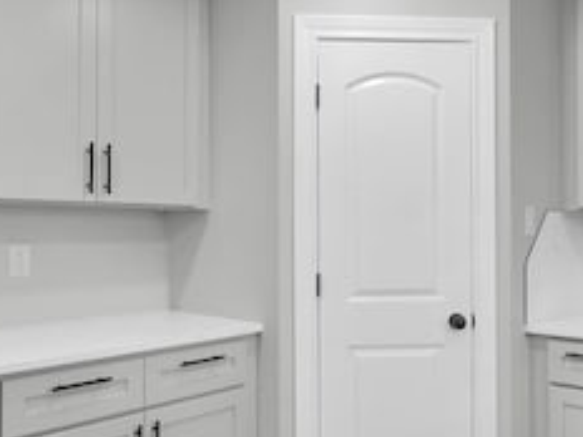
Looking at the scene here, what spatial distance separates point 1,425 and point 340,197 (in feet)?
4.79

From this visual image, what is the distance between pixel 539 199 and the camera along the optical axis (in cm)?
313

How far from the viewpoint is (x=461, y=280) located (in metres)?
2.94

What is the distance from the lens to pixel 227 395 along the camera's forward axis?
2.94 metres

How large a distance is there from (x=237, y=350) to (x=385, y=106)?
1170 mm

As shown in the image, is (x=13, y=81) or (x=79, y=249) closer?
(x=13, y=81)

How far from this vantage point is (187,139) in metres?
3.24

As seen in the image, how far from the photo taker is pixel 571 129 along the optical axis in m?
3.27

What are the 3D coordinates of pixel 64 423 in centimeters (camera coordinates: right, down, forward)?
(-73, 68, 244)

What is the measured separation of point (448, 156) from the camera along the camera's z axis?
294cm

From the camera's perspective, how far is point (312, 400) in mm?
2943

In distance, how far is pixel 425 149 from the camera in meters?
2.94

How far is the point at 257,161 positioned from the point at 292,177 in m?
0.20

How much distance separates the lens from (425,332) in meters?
2.94

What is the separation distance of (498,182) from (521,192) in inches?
6.1

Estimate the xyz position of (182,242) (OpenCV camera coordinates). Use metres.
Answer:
(-0.50, 0.12, 3.49)

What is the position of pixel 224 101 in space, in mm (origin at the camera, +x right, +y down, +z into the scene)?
(-280, -518, 3249)

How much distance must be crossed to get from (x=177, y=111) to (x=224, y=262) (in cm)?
69

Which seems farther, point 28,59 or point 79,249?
point 79,249

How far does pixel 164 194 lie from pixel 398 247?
3.38ft

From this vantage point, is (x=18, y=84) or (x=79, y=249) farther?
(x=79, y=249)
